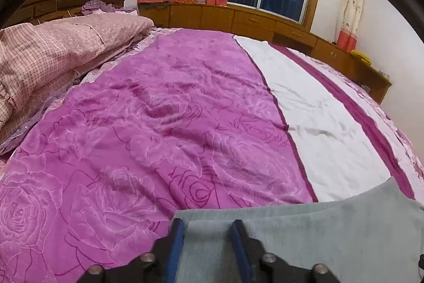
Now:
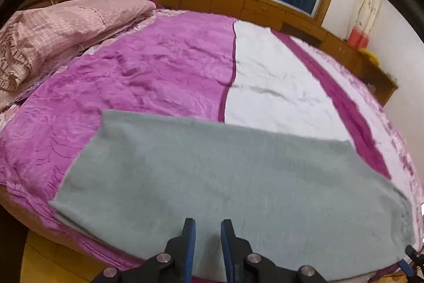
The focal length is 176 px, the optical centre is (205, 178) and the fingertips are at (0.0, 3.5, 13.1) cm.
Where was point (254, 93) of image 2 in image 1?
[311, 136]
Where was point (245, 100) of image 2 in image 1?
[311, 149]
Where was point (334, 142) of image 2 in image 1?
[386, 185]
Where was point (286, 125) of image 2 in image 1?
[352, 177]
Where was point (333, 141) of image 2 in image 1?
[385, 185]
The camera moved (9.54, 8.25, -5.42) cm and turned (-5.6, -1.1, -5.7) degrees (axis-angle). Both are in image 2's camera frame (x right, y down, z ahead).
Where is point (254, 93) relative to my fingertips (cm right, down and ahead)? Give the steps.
Same point in image 1: (311, 136)
Lens distortion: too large to triangulate
Estimated depth ~ 28.7 cm
Right of the camera ~ 8.9 cm
Down from the camera ~ -15.5 cm
From the fingertips = (right, down, depth) - fingertips = (8.9, -15.5, 28.7) - (0.0, 3.5, 13.1) = (8.9, -19.0, 15.6) cm
Between the fingers? no
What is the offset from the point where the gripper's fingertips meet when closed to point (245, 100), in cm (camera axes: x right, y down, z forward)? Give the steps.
Same point in image 1: (311, 149)
Lens distortion: too large to triangulate
Estimated depth ~ 26.4 cm
Right of the camera ~ 6.6 cm
Down from the camera ~ -12.8 cm
From the fingertips = (right, down, depth) - fingertips = (6.6, -12.8, 26.4) - (0.0, 3.5, 13.1) = (6.6, -16.3, 13.3) cm
Between the fingers? no
